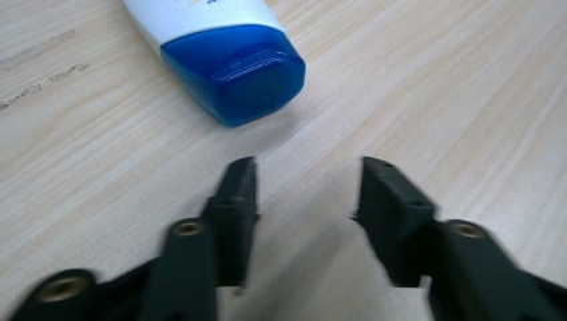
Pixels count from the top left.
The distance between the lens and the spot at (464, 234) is 63 mm.
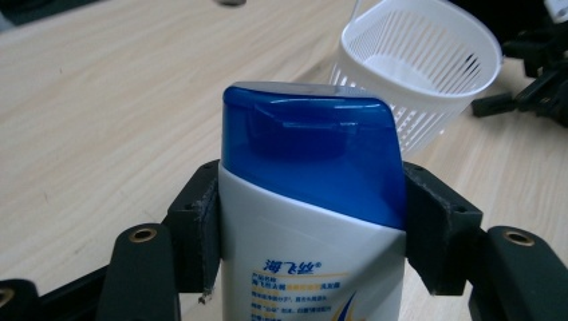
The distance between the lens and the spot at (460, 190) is 284 mm.
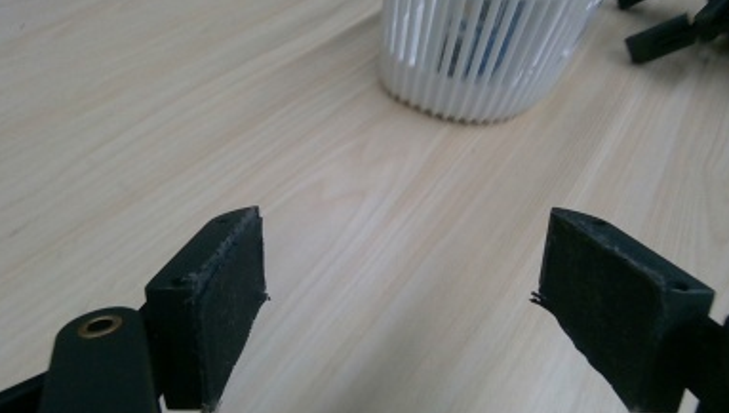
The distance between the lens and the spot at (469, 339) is 178 mm.
